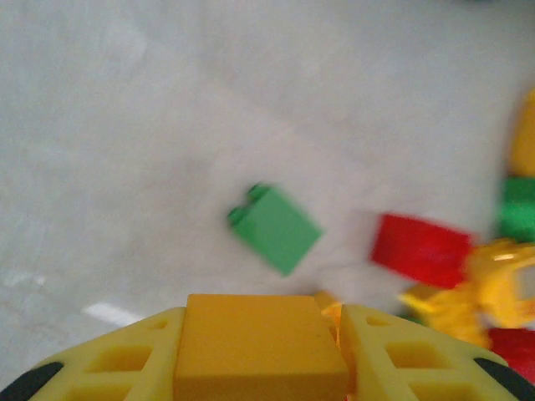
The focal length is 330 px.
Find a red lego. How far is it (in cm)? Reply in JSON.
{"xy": [513, 344], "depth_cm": 20.2}
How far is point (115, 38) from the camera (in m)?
0.156
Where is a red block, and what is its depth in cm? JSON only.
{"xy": [416, 248], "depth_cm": 16.2}
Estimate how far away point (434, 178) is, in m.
0.204
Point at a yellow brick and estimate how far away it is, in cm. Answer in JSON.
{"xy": [252, 347], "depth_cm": 7.3}
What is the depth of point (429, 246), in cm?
16.0
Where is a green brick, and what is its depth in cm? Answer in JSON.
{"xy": [281, 233], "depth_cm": 16.5}
